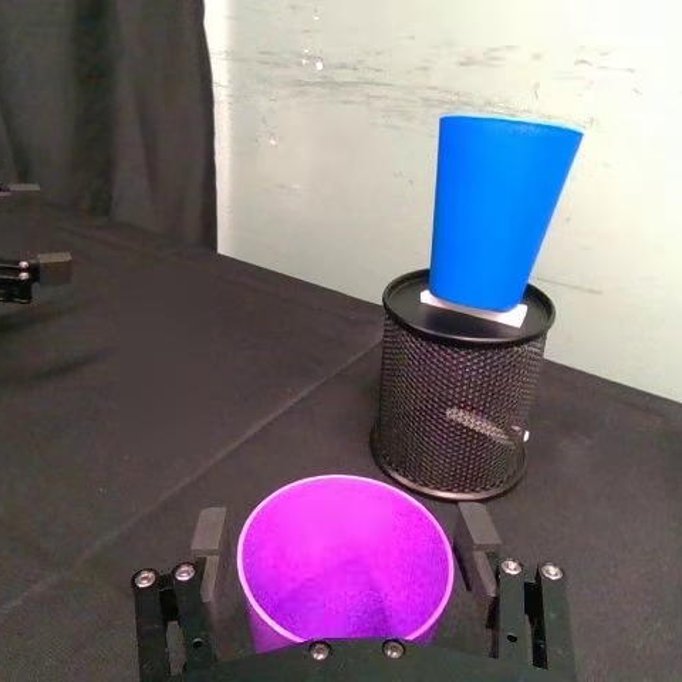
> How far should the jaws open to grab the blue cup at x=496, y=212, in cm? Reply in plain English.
roughly 5cm
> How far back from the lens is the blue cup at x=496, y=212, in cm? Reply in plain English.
Roughly 24cm.
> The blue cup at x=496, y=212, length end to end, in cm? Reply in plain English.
Maybe 9cm.
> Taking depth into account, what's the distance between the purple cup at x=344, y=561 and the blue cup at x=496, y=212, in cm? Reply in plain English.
roughly 16cm
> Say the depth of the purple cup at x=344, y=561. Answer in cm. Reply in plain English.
17cm, roughly.
